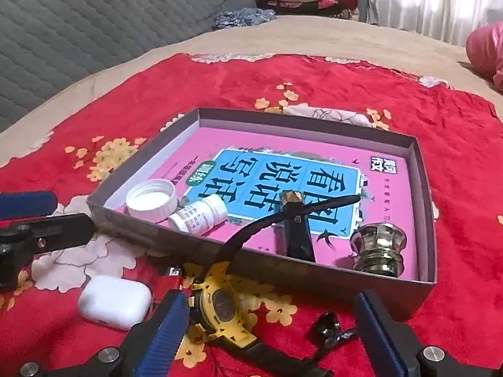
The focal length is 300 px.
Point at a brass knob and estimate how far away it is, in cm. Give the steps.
Location: (379, 254)
Edge pixels: (375, 274), (380, 222)
Apparent span = sqrt((380 - 375)^2 + (274 - 222)^2) = 52 px
Physical span: about 3.6 cm
Distance = focal length * physical span / apparent span = 300 * 3.6 / 52 = 20.8 cm
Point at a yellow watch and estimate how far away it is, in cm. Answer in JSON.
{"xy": [221, 310], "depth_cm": 19.5}
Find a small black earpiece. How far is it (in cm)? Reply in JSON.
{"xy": [326, 329], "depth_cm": 18.4}
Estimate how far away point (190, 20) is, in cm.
108.1
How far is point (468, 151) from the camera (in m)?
0.372
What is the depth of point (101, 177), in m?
0.346
